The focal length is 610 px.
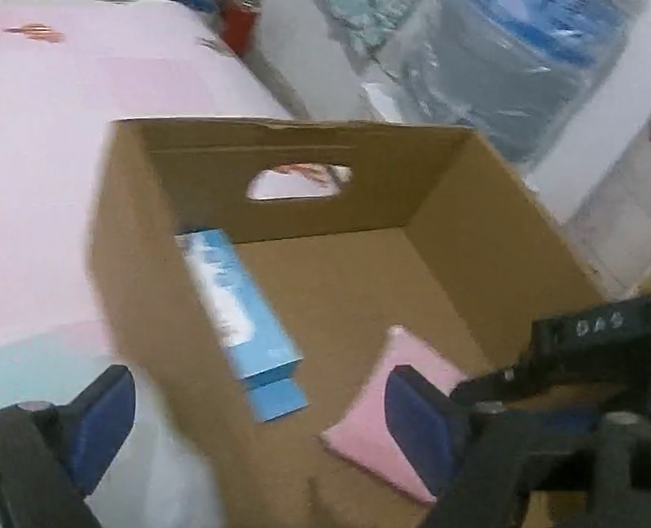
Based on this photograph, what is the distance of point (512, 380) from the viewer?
0.272 meters

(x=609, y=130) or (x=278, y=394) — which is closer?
(x=278, y=394)

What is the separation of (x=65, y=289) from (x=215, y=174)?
0.118 meters

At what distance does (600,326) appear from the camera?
243 mm

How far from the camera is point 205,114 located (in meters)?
0.533

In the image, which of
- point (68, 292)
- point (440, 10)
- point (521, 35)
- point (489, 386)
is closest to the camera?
point (489, 386)

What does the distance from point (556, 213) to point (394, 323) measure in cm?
64.8

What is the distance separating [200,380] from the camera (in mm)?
240

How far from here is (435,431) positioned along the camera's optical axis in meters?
0.108

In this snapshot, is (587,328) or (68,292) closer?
(587,328)

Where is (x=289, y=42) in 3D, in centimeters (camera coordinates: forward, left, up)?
(152.1, 8.7, 58.2)

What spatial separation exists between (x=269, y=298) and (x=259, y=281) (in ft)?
0.046

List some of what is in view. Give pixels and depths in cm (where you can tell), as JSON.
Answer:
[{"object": "pouch", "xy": [366, 421], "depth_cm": 37.1}, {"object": "water jug", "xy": [532, 47]}, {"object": "brown cardboard box", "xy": [156, 268], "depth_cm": 26.7}, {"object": "blue pack", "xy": [239, 316], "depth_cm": 36.1}]

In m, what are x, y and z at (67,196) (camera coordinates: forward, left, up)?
(0.398, 0.181, 0.047)

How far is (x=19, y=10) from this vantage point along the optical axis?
52.7cm

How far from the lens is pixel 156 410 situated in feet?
0.733

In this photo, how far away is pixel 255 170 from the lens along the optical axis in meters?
0.377

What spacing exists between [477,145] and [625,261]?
38.7 centimetres
